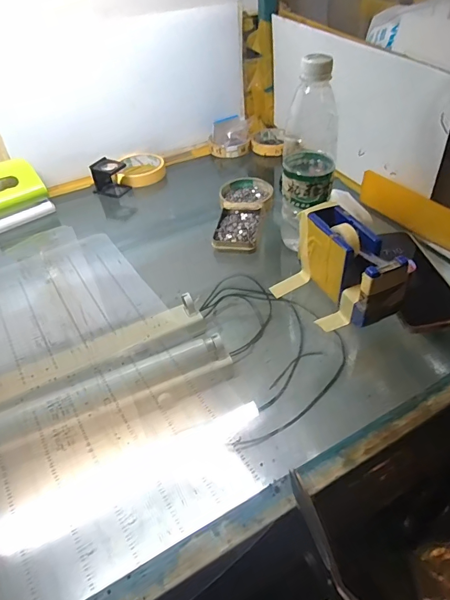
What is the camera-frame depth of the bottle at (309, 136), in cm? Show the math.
Edge pixels: (309, 54), (295, 252)
True size parallel to the image plane ≈ 23.4 cm
Size in pixels = √((309 − 295)² + (252 − 54)²) = 198 px
Focal length ≈ 410 px
Distance from the camera = focal length × true size ÷ size in pixels = 410 × 23.4 ÷ 198 = 48.5 cm
